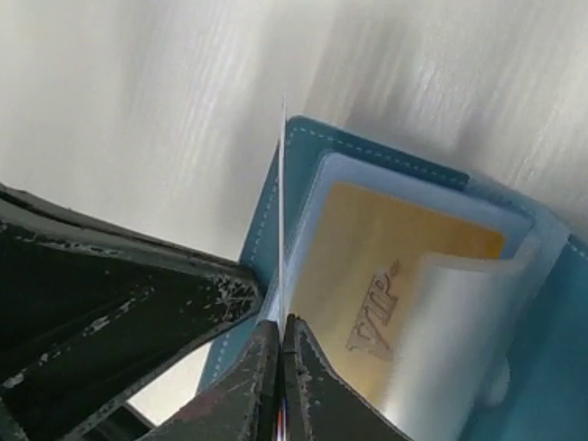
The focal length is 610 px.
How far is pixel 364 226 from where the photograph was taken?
0.17m

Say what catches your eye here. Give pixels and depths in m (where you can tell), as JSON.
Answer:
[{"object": "sleeve", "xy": [470, 338]}, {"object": "gold card", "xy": [386, 261], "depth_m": 0.170}]

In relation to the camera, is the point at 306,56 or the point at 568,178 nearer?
the point at 568,178

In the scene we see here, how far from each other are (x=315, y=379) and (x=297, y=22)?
14.9 centimetres

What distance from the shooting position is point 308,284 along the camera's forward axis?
16.8cm

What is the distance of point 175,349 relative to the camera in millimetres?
180

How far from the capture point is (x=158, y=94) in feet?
0.84

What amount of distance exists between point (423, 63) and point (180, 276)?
101mm

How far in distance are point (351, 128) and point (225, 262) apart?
64 mm

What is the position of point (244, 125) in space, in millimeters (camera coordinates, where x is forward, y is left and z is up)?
(234, 19, 36)

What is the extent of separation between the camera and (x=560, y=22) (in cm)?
17.2

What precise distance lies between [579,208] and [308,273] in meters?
0.08

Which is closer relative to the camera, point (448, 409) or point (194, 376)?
point (448, 409)

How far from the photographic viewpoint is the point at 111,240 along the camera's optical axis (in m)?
0.17

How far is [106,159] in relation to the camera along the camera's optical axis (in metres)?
0.28

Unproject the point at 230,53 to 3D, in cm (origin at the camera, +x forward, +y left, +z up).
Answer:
(23.3, 2.4, 6.3)

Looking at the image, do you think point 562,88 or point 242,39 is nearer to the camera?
point 562,88

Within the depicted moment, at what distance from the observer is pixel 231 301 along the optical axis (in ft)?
0.61
